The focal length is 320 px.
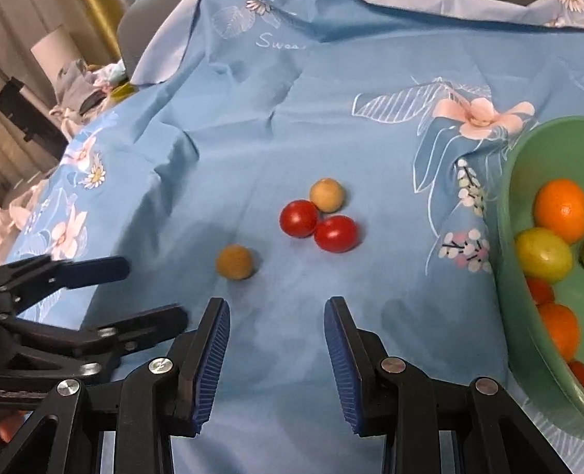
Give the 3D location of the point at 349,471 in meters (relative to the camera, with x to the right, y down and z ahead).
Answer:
(0.030, 0.119, 0.128)

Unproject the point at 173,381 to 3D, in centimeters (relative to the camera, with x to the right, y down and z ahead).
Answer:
(-3.1, 3.8, 7.4)

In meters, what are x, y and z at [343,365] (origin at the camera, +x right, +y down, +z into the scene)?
(0.015, 0.037, 0.086)

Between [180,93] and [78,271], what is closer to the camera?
[78,271]

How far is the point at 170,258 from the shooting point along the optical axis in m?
0.265

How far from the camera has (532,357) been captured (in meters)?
0.097

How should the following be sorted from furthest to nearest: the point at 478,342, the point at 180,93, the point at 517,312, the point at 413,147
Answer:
1. the point at 180,93
2. the point at 413,147
3. the point at 478,342
4. the point at 517,312

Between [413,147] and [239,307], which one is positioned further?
[413,147]

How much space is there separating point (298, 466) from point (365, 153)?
0.807 feet

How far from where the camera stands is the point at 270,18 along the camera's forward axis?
0.470m

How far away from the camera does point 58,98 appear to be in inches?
22.70

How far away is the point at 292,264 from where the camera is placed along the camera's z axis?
23.0 centimetres

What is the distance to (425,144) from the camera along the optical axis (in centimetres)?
24.6

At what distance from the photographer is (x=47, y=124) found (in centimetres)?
101.0

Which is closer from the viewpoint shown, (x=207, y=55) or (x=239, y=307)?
(x=239, y=307)

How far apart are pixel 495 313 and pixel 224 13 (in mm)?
597

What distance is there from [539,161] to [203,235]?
0.878ft

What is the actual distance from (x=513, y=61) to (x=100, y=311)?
1.804 feet

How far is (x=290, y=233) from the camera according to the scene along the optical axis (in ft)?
0.773

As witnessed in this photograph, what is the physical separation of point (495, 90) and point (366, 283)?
0.892 ft

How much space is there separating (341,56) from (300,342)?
404mm

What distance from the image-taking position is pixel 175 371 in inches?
2.99

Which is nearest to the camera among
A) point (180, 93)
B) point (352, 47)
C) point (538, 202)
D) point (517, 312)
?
point (517, 312)
